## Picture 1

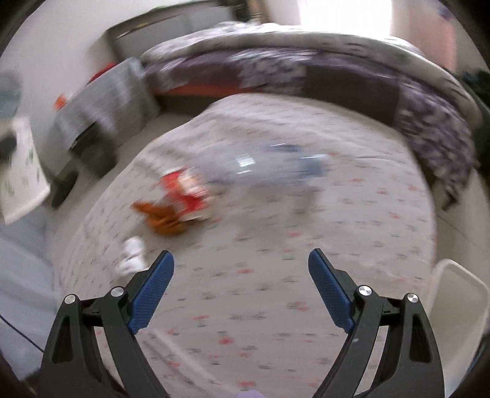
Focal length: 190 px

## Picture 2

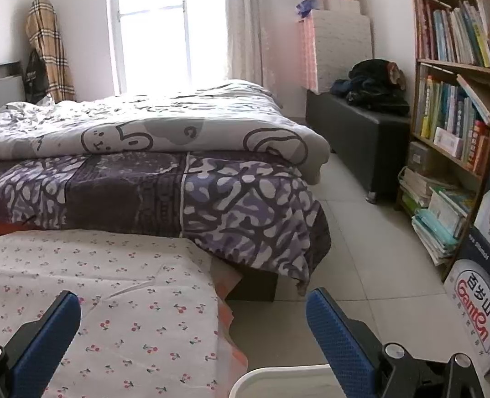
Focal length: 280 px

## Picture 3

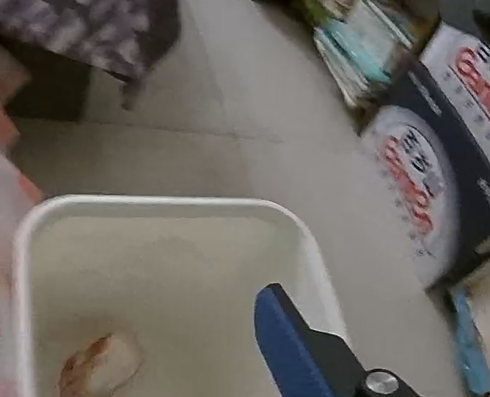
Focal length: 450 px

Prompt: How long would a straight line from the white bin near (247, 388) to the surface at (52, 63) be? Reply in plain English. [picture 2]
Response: Just about 283.3 centimetres.

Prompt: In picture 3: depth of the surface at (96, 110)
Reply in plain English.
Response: I'd estimate 72.1 centimetres.

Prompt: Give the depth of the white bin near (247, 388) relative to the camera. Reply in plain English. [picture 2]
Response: I'd estimate 27.4 centimetres.

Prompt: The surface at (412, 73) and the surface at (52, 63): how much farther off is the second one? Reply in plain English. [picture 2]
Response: By about 67.3 centimetres.

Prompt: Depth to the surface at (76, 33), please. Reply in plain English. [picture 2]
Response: 204.3 centimetres, roughly.

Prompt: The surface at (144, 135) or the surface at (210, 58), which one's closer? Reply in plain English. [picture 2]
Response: That's the surface at (144, 135).

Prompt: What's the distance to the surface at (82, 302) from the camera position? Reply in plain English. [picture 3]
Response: 39.4 centimetres, roughly.

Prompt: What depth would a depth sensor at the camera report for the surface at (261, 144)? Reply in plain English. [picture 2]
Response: Somewhere near 62.5 centimetres.

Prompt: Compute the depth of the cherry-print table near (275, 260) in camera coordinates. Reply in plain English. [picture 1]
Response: It's roughly 21.1 centimetres from the lens.

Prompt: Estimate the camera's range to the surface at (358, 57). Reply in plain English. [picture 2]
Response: It's roughly 174.1 centimetres from the lens.

